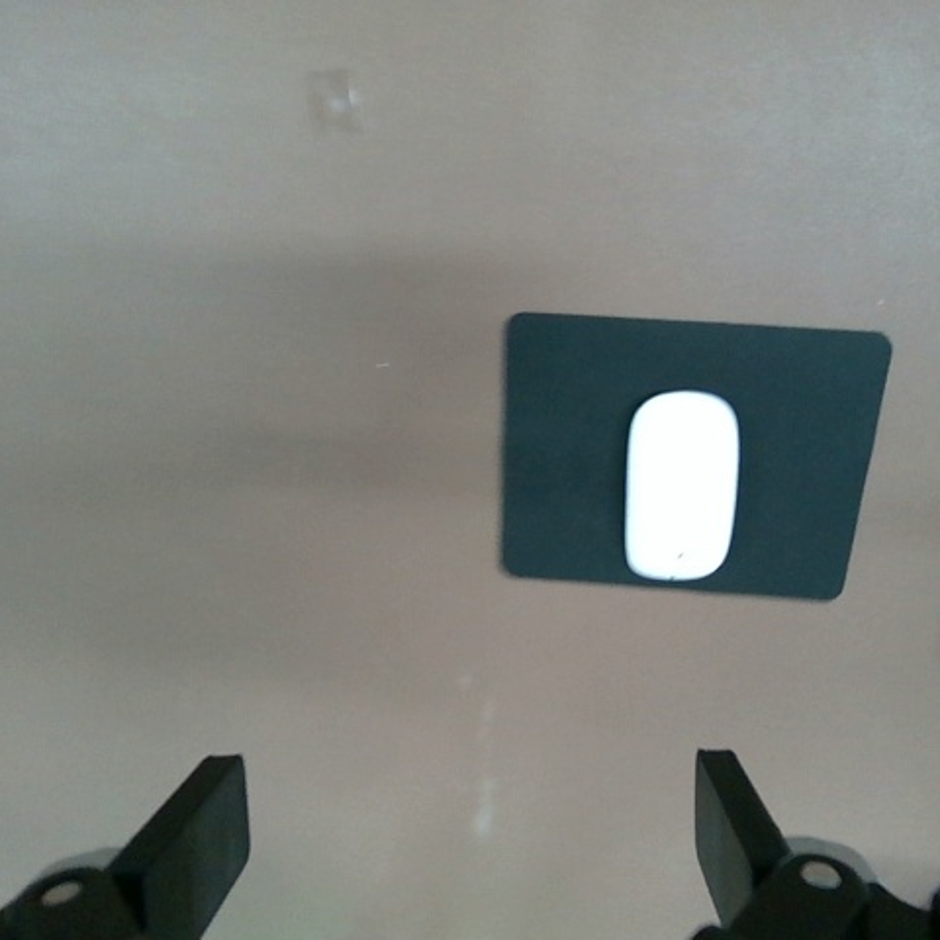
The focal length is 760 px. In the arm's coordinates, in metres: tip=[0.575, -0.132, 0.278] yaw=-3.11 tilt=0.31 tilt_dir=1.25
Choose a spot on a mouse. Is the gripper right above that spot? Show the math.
Mouse: pixel (684, 431)
Where the gripper would land: (558, 404)
Offset right in the image ≈ 0.071 m
Offset up in the image ≈ -0.014 m
Image right, in the arm's axes = (cos(yaw), sin(yaw)) = (cos(-3.11), sin(-3.11)) = (-1.000, -0.032)
Image up, in the arm's axes = (-sin(yaw), cos(yaw)) = (0.032, -1.000)
Move = offset right × image right + offset up × image up = 0.071 × (-1.000, -0.032) + (-0.014) × (0.032, -1.000) = (-0.071, 0.012) m
Target = tip + move = (0.575, -0.132) + (-0.071, 0.012) = (0.504, -0.120) m
Distance to move = √((-0.071)² + 0.012²) = 0.072 m
Lined up (within 0.02 m)? 0.072 ≥ 0.02, so no
